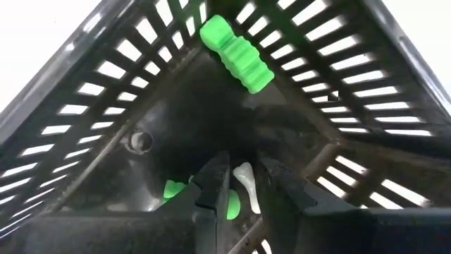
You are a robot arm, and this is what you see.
Q: Going by the picture from the wrist, should the gripper shift up or shift down to point at the ribbed green trinket at (236, 52)?
A: up
Q: How far are you from the small white trinket at (244, 183)? Measure from the fingertips. Measure in centimetres.
A: 0.9
Q: Please report the left/right offset of the ribbed green trinket at (236, 52) from the gripper. Measure in centimetres.
A: left: 0.6
